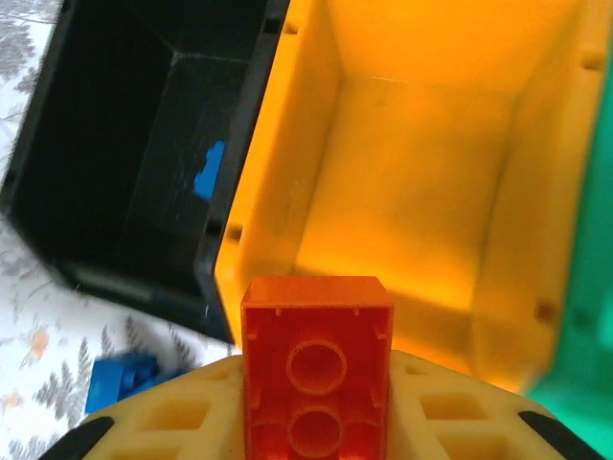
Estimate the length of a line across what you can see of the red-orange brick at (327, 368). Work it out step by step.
Real size ≈ 2.8 cm
Endpoints: (244, 368), (389, 368)
Size in pixels = 389 - 244 = 145 px
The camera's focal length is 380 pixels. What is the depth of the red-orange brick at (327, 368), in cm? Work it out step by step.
Depth = focal length · real size / size in pixels = 380 · 2.8 / 145 = 7.3 cm
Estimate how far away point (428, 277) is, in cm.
20.2
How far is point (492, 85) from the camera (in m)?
0.20
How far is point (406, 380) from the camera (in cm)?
7.4
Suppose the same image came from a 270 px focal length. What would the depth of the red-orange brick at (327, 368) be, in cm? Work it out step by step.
Depth = focal length · real size / size in pixels = 270 · 2.8 / 145 = 5.2 cm
